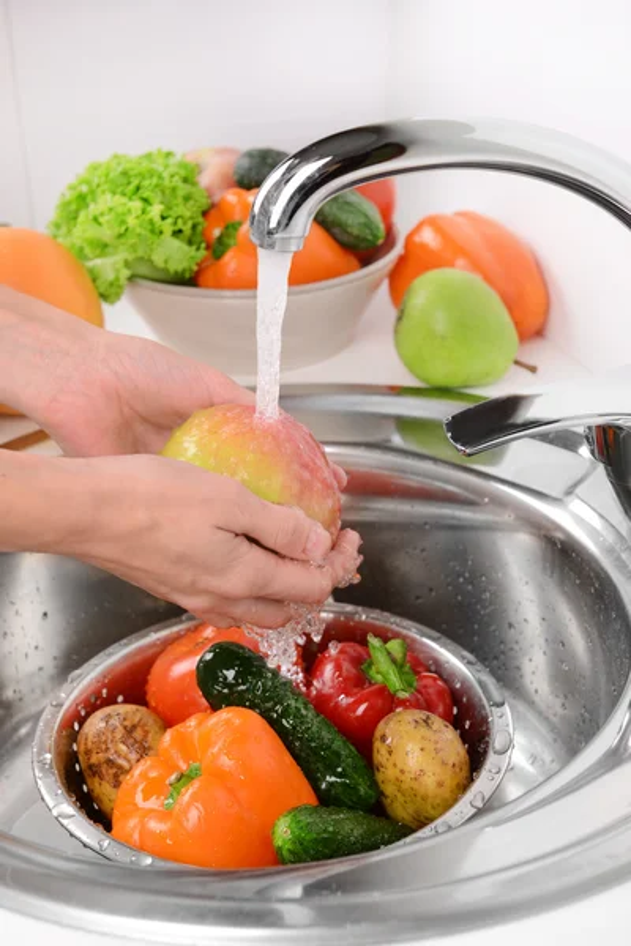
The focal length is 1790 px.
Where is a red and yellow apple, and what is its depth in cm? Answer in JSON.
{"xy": [262, 458], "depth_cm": 89.2}
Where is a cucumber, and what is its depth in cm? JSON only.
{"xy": [289, 722], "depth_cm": 91.7}
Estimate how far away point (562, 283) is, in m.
1.17
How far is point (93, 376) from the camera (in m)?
0.99
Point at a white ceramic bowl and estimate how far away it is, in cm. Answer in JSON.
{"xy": [234, 317], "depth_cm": 116.1}
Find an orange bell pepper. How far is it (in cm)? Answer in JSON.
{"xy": [212, 793], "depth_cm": 85.2}
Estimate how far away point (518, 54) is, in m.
1.16
